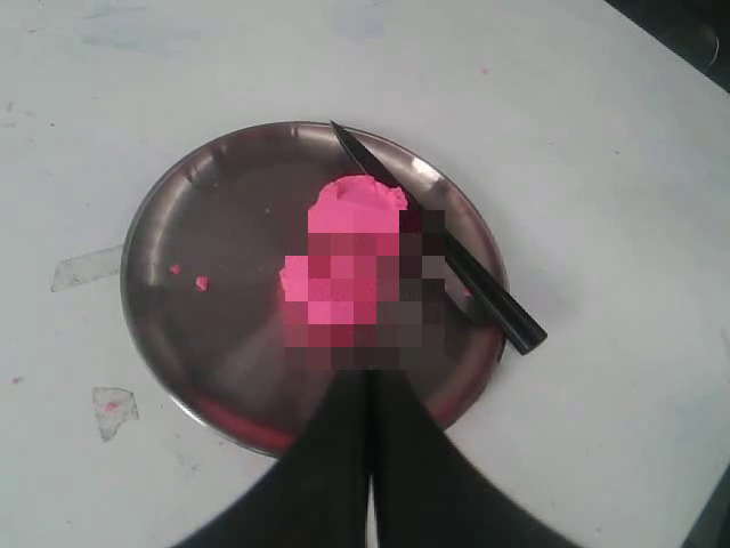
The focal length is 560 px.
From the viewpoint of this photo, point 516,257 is 0.445 meters away.
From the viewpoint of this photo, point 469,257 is 0.398 meters away.
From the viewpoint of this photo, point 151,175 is 0.408 meters away.
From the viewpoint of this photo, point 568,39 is 0.647 meters away.
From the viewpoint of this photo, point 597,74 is 0.621 meters away.
